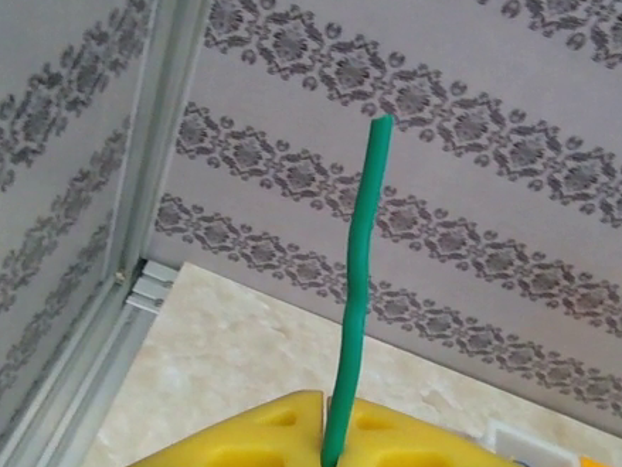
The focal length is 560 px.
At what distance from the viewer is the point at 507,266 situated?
2.028ft

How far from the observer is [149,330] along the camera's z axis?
63.9cm

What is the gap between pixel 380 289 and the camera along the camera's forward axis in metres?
0.682

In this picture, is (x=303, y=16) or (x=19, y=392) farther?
(x=19, y=392)

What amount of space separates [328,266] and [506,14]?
1.140 feet

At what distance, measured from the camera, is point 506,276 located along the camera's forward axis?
62.7 cm

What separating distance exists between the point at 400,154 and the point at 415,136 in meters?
0.026

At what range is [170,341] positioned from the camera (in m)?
0.639

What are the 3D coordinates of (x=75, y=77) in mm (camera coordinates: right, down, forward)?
(-151, -100, 356)

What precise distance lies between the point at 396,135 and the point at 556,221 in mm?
191

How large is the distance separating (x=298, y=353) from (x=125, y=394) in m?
0.207

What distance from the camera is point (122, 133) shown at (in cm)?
51.6

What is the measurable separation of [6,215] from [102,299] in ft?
1.147

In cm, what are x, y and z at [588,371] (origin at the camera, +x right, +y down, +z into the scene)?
(35.9, 17.8, 71.3)

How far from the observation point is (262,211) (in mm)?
629

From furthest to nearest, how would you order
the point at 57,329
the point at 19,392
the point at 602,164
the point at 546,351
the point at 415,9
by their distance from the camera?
the point at 546,351
the point at 57,329
the point at 19,392
the point at 602,164
the point at 415,9

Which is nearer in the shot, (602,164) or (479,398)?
(602,164)

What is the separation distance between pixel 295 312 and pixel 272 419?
64.9 cm

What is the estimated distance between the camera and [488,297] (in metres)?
0.657

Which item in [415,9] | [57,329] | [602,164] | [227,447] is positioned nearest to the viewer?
[227,447]

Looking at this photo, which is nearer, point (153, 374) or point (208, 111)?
point (208, 111)

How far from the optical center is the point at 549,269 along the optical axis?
60.8 cm

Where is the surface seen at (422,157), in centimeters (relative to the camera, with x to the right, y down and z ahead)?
(10.9, -7.4, 54.0)
